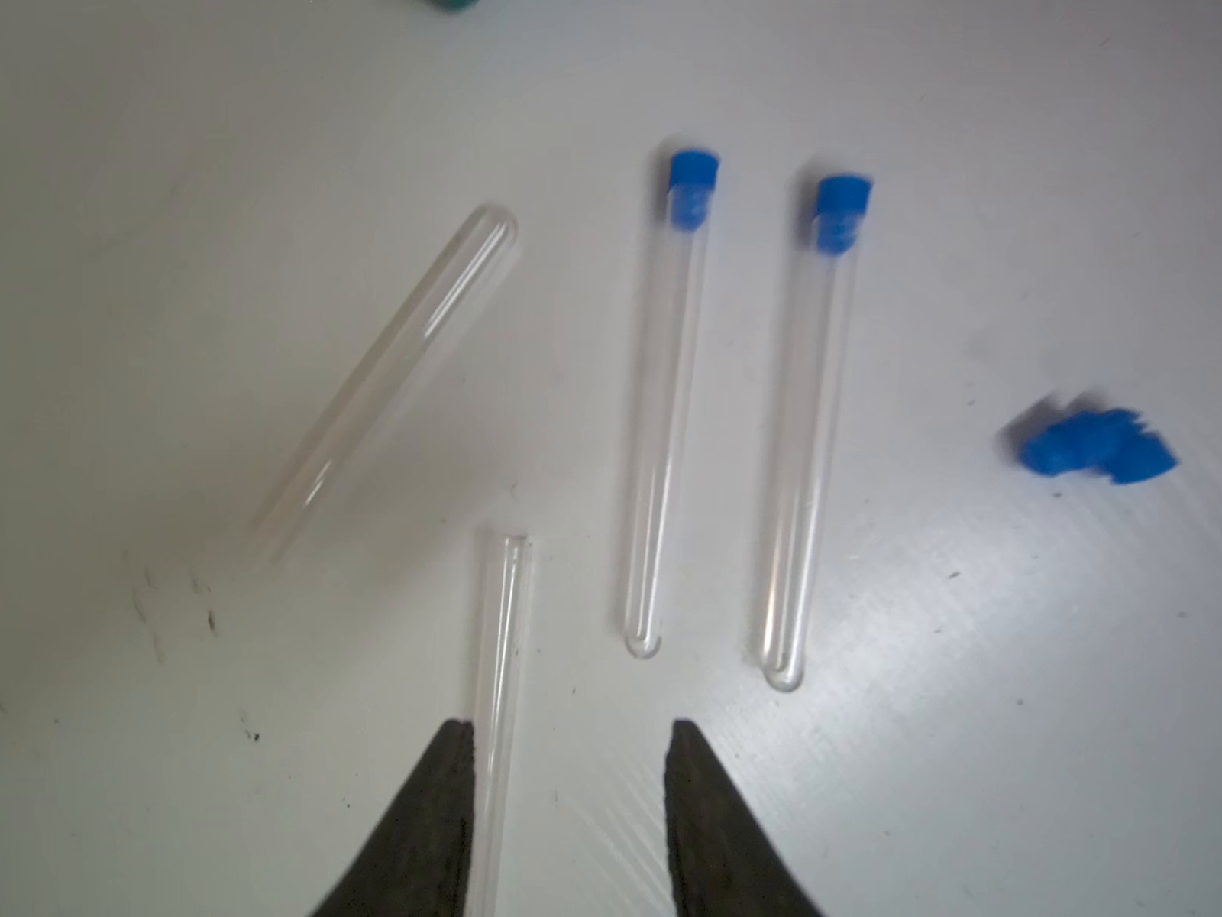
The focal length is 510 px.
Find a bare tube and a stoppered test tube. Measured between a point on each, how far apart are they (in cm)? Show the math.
Bare tube: pixel (421, 332), depth ≈ 18.8 cm
Stoppered test tube: pixel (828, 256), depth ≈ 17.8 cm
Difference in the image plane ≈ 14.6 cm
Depth difference = 18.8 − 17.8 = 1.0 cm
Distance = √(difference in the image plane² + depth difference²) = √(14.6² + 1.0²) = 14.6 cm
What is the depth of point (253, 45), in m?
0.190
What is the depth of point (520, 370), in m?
0.186
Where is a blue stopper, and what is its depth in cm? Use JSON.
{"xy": [696, 163], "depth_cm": 17.3}
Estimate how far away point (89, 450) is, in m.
0.198
